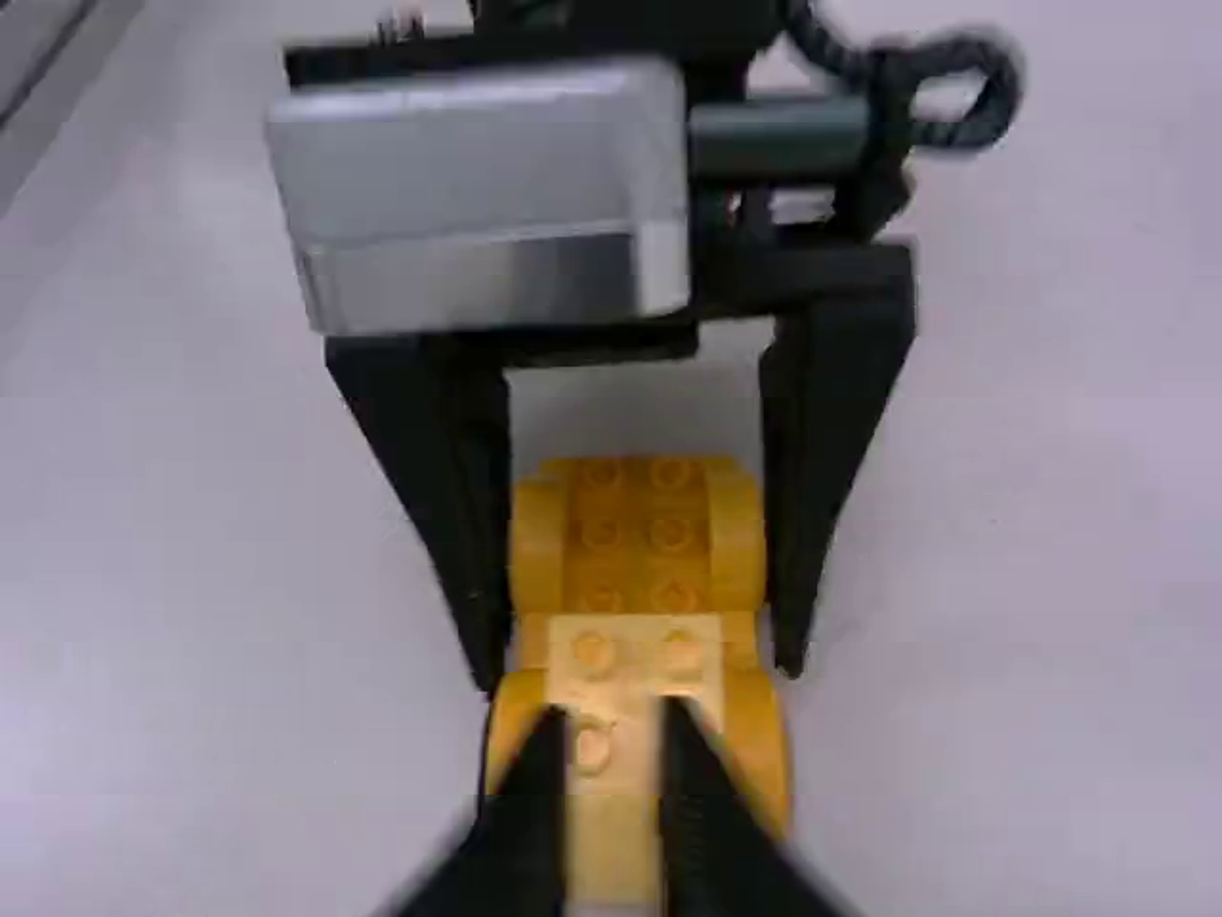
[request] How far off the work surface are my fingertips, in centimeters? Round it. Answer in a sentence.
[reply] The tips are 8 cm up.
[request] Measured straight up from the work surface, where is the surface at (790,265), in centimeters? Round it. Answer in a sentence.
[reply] It's 9 cm up.
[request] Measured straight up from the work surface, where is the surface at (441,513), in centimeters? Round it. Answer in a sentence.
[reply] It's 5 cm up.
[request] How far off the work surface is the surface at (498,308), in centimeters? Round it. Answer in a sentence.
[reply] Its height is 12 cm.
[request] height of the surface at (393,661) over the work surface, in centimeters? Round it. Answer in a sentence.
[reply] It's 0 cm up.
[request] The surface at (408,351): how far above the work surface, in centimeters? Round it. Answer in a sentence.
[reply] Its height is 8 cm.
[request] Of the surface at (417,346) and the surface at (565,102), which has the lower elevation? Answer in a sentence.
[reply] The surface at (417,346) is lower.
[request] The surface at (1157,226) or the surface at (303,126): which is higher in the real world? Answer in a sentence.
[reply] The surface at (303,126) is higher.
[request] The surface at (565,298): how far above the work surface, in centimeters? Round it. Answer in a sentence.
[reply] It's 12 cm up.
